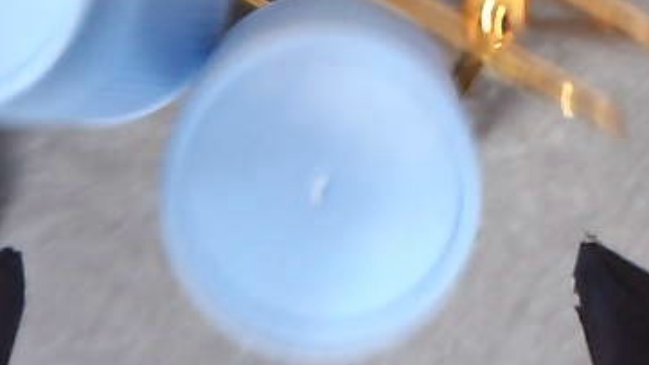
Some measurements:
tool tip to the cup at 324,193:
1.9 centimetres.
